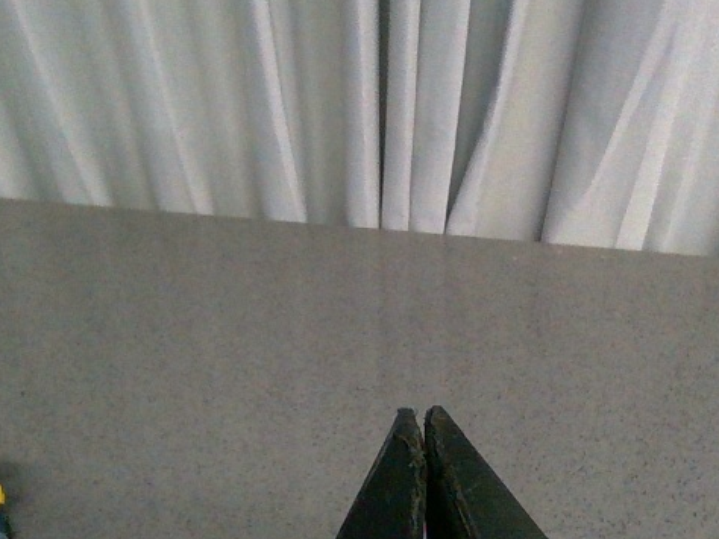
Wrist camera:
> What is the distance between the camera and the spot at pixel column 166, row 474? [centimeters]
39.1 cm
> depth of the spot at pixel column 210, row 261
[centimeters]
64.0 cm
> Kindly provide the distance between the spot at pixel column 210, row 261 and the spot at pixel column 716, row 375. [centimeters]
48.0 cm
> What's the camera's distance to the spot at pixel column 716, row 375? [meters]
0.455 m
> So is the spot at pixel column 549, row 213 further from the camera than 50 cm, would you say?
Yes
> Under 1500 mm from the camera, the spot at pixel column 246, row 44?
Yes
